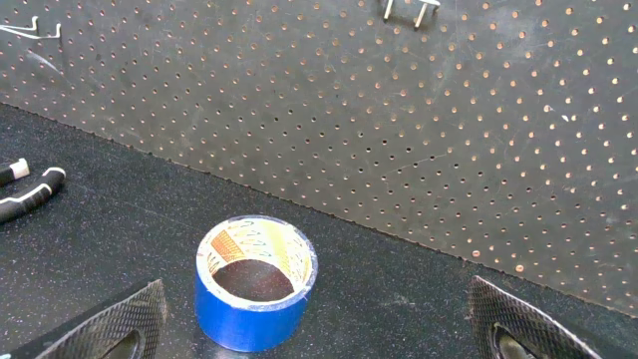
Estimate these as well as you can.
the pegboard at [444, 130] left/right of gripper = Right.
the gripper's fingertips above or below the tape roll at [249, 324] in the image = Above.
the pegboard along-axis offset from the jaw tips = 24 cm.
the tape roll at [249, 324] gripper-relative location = Left 5 cm, then down 11 cm, then forward 7 cm.
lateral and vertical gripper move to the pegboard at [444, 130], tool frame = Right 12 cm, then down 3 cm.
